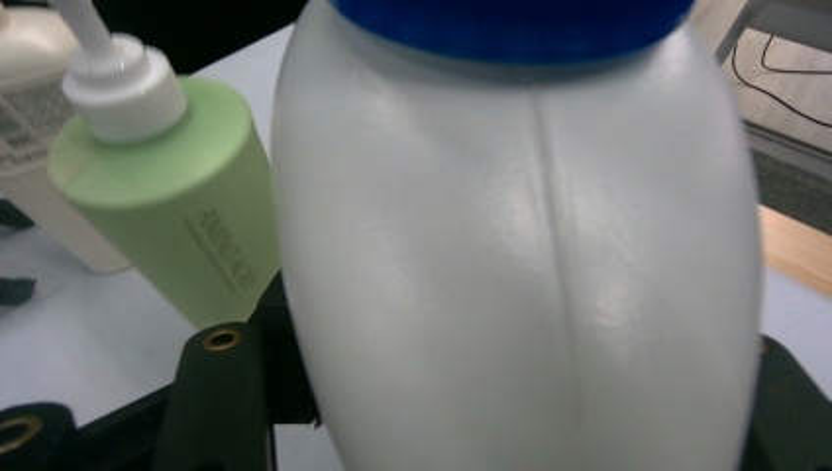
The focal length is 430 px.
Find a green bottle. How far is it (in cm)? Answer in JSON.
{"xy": [159, 171], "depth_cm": 15.6}
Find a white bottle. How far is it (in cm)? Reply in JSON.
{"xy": [38, 44], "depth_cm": 23.8}
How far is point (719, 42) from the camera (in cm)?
139.9
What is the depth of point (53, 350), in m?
0.307
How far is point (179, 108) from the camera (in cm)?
16.3
